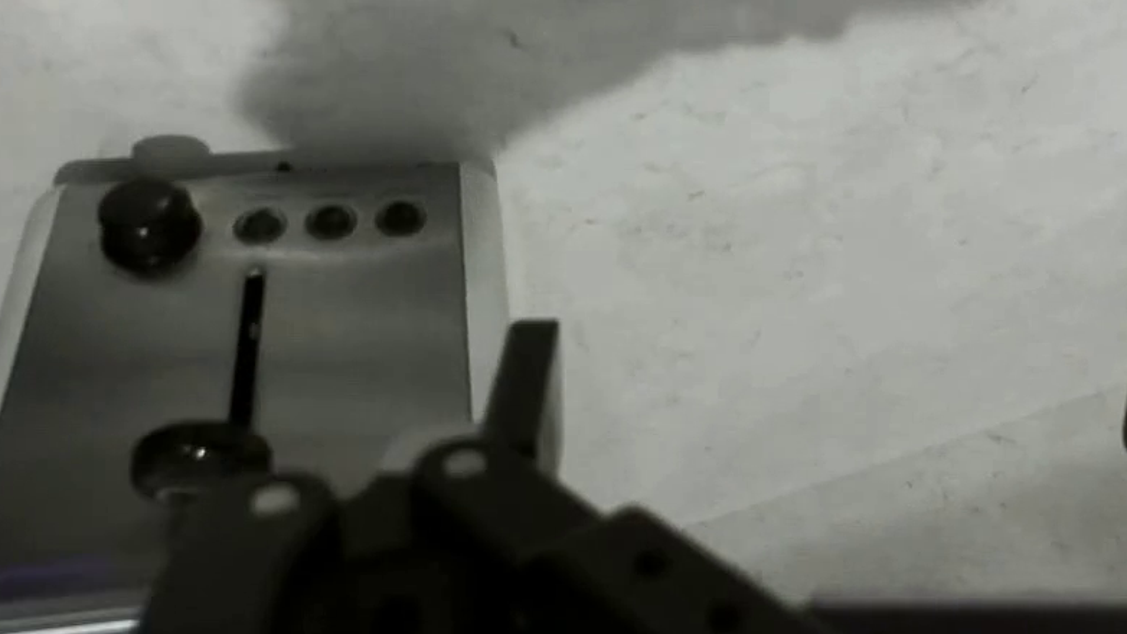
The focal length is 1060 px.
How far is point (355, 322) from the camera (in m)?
0.320
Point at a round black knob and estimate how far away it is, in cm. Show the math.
Pixel: (146, 208)
Opposite edges: (149, 179), (149, 274)
Apparent size = 274 - 179 = 95 px
Actual size ~ 2.9 cm
Distance = focal length * actual size / apparent size = 1060 * 2.9 / 95 = 32.4 cm
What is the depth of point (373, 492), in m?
0.120
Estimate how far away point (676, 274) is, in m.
0.472
